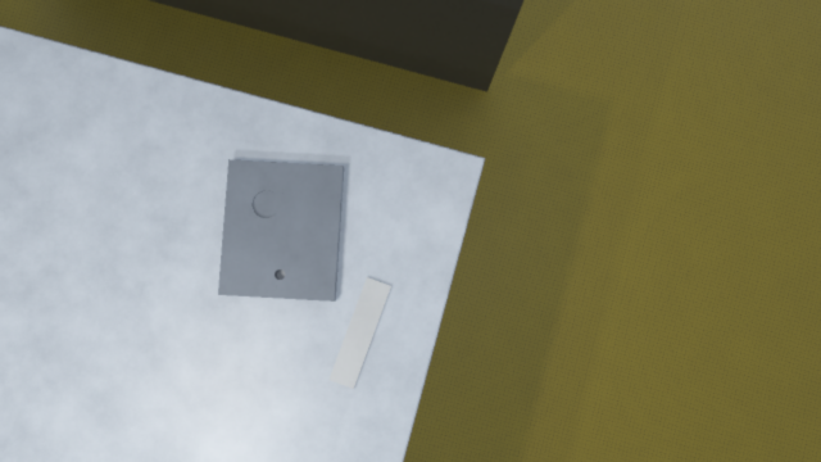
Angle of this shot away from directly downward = 5 deg
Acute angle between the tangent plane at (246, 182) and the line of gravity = 90 deg
